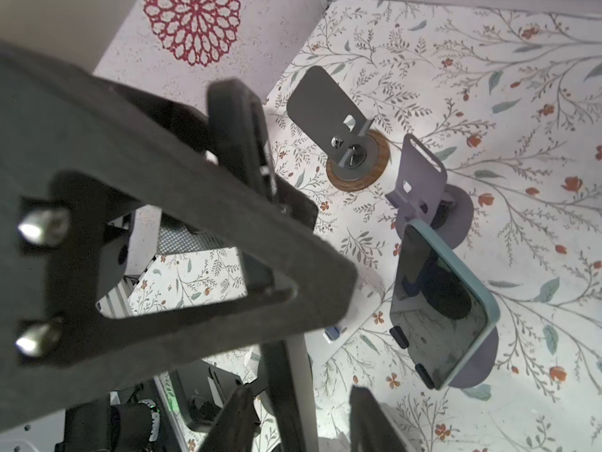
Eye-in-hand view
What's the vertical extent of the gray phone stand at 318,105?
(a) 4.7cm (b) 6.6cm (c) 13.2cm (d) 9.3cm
(c)
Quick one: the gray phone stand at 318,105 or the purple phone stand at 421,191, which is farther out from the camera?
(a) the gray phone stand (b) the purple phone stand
(a)
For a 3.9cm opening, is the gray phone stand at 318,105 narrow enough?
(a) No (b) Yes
(a)
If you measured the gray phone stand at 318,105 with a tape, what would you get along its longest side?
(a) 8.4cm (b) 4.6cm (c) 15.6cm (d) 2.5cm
(c)
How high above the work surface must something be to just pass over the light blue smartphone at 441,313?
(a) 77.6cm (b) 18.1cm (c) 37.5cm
(b)
